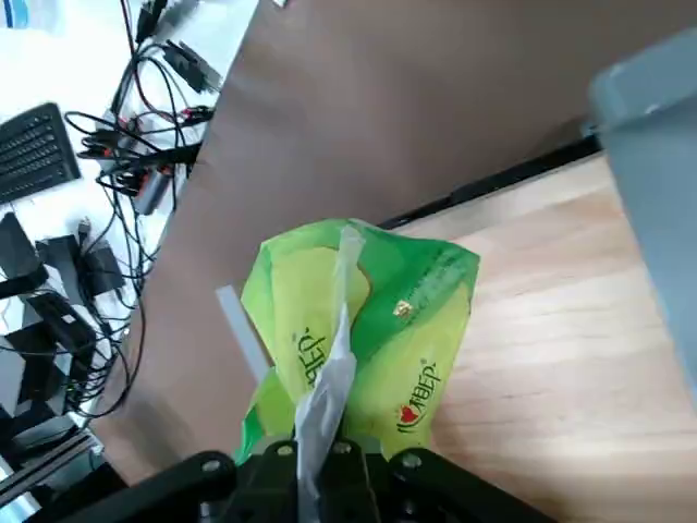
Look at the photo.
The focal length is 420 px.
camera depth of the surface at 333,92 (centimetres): 53
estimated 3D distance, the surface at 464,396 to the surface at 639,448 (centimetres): 13
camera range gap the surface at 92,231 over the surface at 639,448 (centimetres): 52
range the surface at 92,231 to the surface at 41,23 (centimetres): 37
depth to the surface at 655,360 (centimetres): 29
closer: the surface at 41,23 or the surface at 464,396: surface at 464,396
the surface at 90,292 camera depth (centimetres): 88
